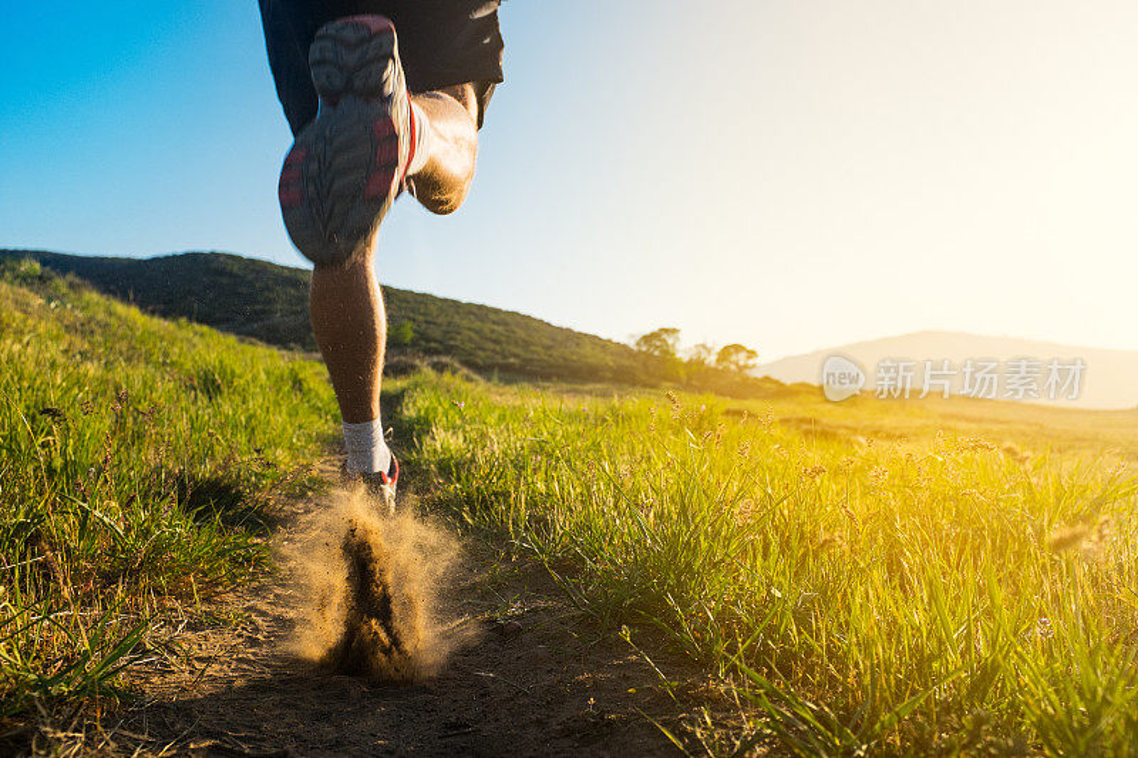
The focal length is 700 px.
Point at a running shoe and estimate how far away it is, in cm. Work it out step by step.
Pixel: (349, 141)
Opposite edges: (326, 263), (371, 16)
Size in pixels = √((371 − 326)² + (263 − 16)²) = 251 px
Real size ≈ 28.0 cm
Depth = focal length × real size / size in pixels = 700 × 28.0 / 251 = 78.1 cm
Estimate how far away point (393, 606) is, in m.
0.875
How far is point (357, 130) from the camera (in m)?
0.774
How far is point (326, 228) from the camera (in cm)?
75.9
